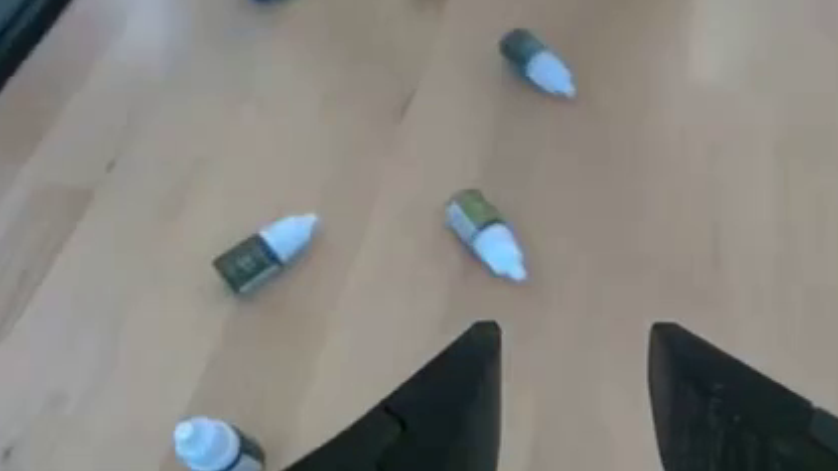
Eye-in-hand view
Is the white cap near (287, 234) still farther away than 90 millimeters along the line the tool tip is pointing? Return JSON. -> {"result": true}
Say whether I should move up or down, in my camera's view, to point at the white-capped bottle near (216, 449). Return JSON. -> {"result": "down"}
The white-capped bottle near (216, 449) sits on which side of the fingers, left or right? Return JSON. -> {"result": "left"}
